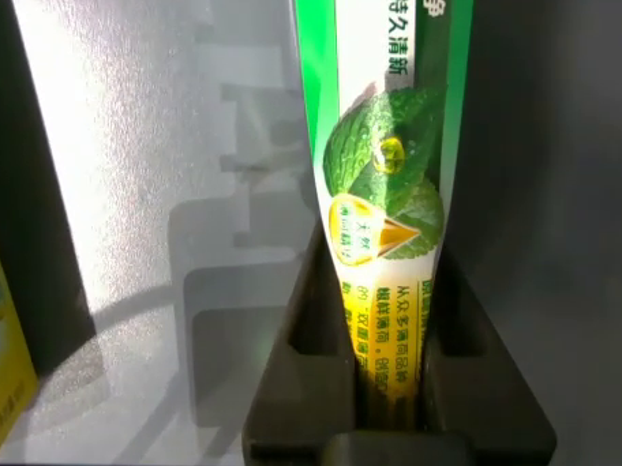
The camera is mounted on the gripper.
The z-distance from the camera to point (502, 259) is 165 millimetres.
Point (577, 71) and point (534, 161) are 34 millimetres apart.
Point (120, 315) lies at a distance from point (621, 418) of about 217 millimetres.
